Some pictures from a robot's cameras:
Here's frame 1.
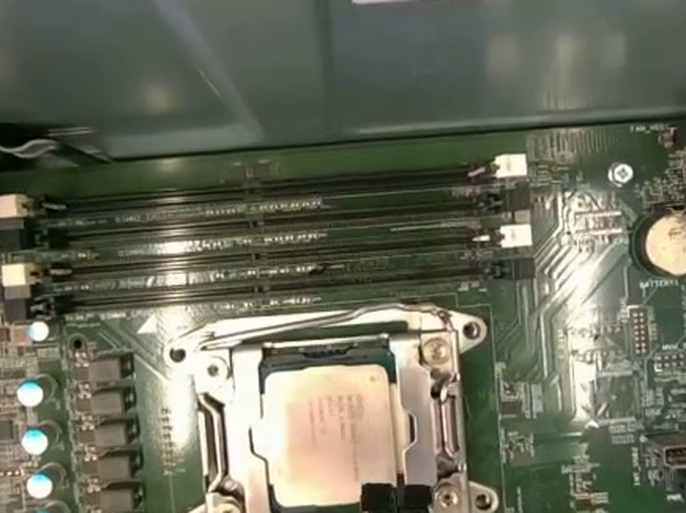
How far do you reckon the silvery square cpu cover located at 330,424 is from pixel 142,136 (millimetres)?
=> It comes to 103 mm.
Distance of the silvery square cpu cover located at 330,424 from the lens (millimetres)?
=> Close to 192 mm.
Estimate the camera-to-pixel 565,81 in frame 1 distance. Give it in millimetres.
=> Maybe 153 mm.
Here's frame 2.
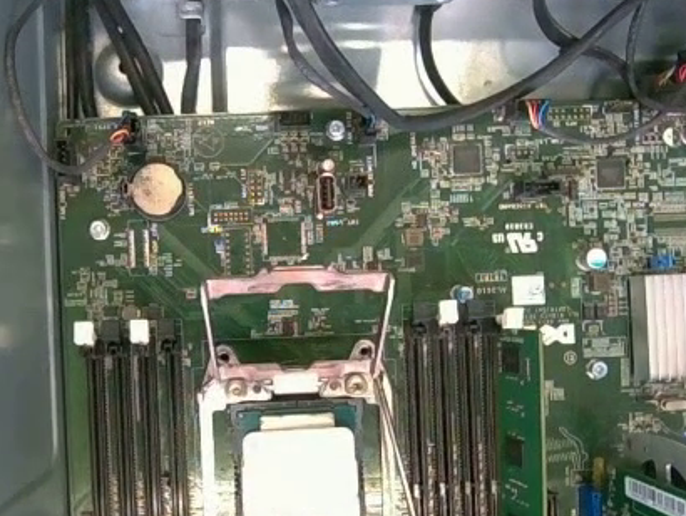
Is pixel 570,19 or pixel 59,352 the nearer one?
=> Pixel 59,352 is in front.
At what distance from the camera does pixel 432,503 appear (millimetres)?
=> About 261 mm from the camera.
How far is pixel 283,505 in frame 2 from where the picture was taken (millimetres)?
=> Close to 247 mm.
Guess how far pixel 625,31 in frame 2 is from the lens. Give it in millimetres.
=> That's 285 mm.
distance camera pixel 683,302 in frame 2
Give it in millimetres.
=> It's roughly 269 mm from the lens.
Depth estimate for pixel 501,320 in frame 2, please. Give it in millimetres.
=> I'd say 255 mm.
